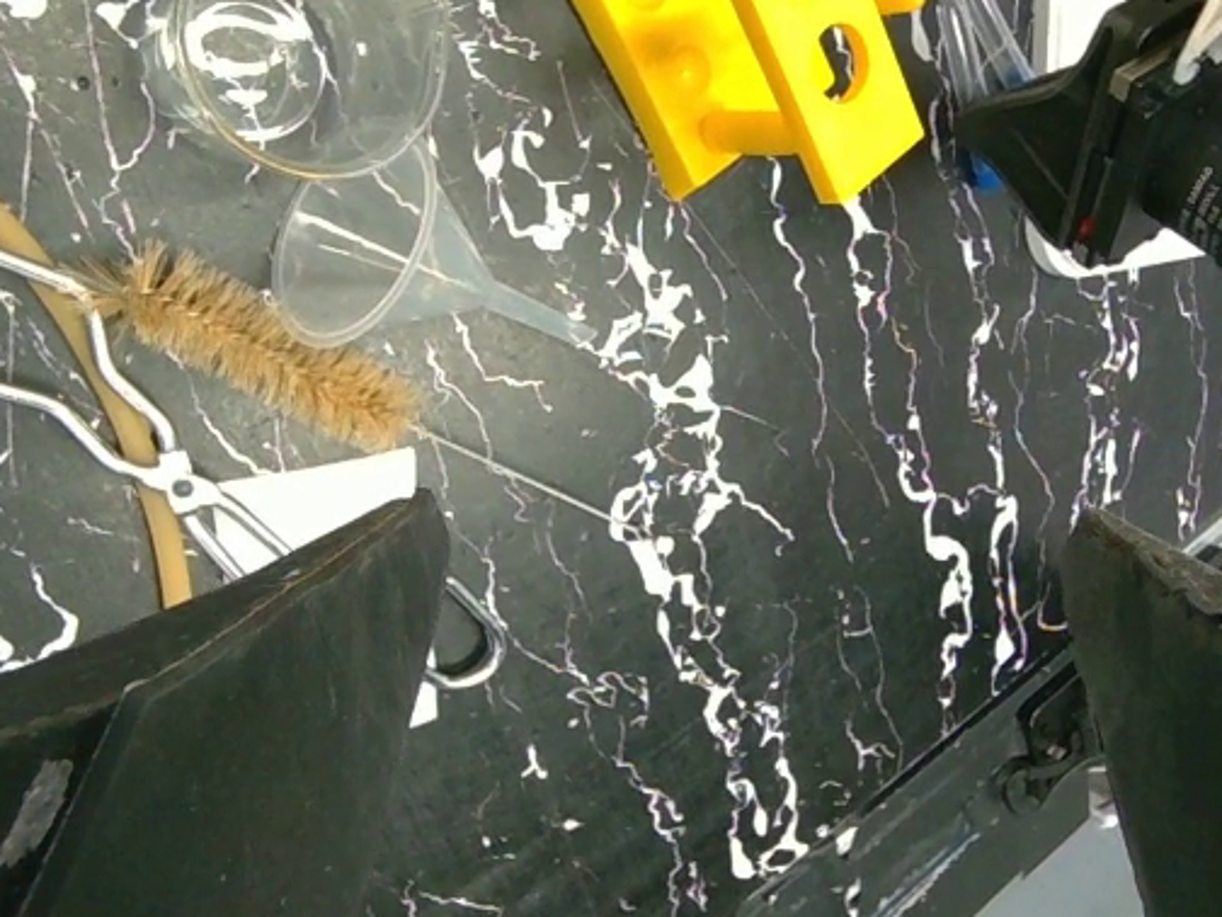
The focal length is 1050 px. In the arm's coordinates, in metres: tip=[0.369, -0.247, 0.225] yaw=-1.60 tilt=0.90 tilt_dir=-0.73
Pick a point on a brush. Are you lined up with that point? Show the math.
Brush: at (200, 314)
Where the gripper would land if lowered straight down: (364, 340)
Error right in the image ≈ -0.033 m
Error up in the image ≈ 0.006 m
Image right, in the arm's axes = (cos(yaw), sin(yaw)) = (cos(-1.60), sin(-1.60)) = (-0.029, -1.000)
Image up, in the arm's axes = (-sin(yaw), cos(yaw)) = (1.000, -0.029)
Move = error right × image right + error up × image up = -0.033 × (-0.029, -1.000) + 0.006 × (1.000, -0.029) = (0.007, 0.033) m
New position = tip + move = (0.369, -0.247) + (0.007, 0.033) = (0.376, -0.214) m
Distance to move = √(0.007² + 0.033²) = 0.034 m
Lined up (within 0.02 m)? 0.034 ≥ 0.02, so no
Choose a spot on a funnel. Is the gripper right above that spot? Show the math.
Funnel: at (413, 270)
Where the gripper would land if lowered straight down: (364, 340)
Error right in the image ≈ 0.018 m
Error up in the image ≈ 0.016 m
Image right, in the arm's axes = (cos(yaw), sin(yaw)) = (cos(-1.60), sin(-1.60)) = (-0.029, -1.000)
Image up, in the arm's axes = (-sin(yaw), cos(yaw)) = (1.000, -0.029)
Move = error right × image right + error up × image up = 0.018 × (-0.029, -1.000) + 0.016 × (1.000, -0.029) = (0.015, -0.018) m
New position = tip + move = (0.369, -0.247) + (0.015, -0.018) = (0.384, -0.265) m
Distance to move = √(0.015² + (-0.018)²) = 0.023 m
Lined up (within 0.02 m)? 0.023 ≥ 0.02, so no
